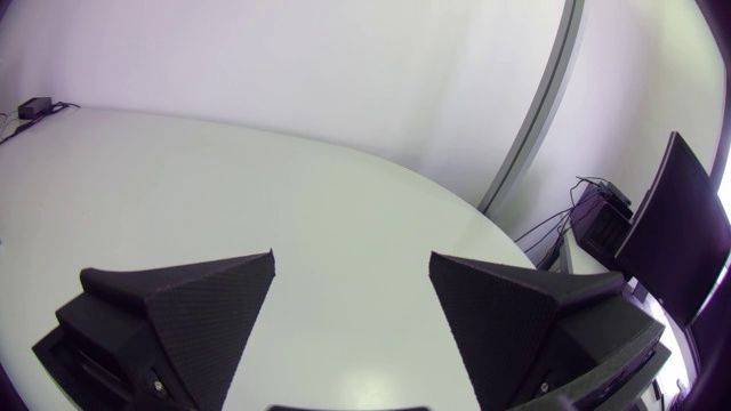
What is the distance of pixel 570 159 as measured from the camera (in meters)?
0.889

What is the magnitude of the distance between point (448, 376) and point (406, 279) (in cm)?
16.6

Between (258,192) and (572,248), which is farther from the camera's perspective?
(572,248)

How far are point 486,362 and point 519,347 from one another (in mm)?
19

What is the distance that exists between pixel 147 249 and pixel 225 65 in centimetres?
52.5

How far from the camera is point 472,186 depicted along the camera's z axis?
0.885m

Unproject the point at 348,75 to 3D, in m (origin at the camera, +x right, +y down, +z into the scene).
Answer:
(-0.019, -0.307, 0.641)

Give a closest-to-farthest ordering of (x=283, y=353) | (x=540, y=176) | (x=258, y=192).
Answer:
(x=283, y=353), (x=258, y=192), (x=540, y=176)

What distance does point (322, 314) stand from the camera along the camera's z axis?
11.42 inches

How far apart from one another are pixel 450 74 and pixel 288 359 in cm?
75.0

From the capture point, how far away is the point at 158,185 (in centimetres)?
37.3

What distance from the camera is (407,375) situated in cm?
24.4

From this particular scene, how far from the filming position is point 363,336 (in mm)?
279

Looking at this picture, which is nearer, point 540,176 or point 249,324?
point 249,324

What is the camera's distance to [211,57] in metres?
0.556

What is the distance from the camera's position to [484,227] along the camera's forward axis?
1.902 ft

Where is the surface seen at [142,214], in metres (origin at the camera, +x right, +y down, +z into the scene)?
(-0.340, 0.035, 0.310)

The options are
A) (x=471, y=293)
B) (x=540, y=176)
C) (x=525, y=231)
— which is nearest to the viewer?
(x=471, y=293)

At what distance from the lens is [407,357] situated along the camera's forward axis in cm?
26.3

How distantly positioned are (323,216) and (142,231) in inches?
12.13

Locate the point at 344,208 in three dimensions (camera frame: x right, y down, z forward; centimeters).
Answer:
(-2.2, 3.1, 48.9)

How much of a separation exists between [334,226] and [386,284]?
0.444ft

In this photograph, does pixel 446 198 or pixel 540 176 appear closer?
pixel 446 198
